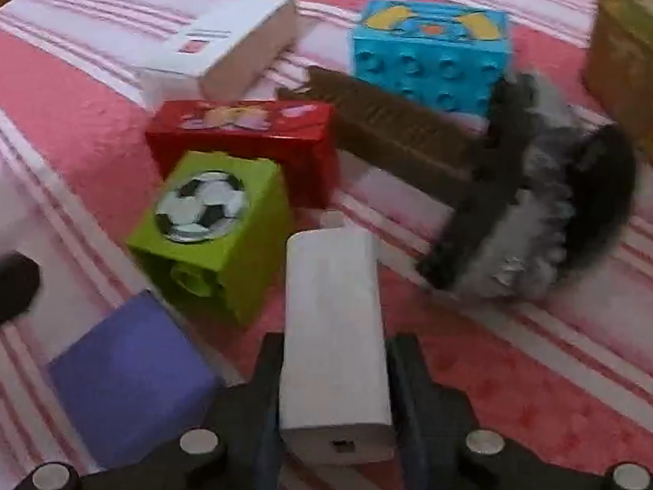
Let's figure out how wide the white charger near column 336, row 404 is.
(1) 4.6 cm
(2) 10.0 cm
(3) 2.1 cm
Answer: (3) 2.1 cm
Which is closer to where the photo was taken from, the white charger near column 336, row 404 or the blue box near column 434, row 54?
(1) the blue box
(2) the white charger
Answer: (2) the white charger
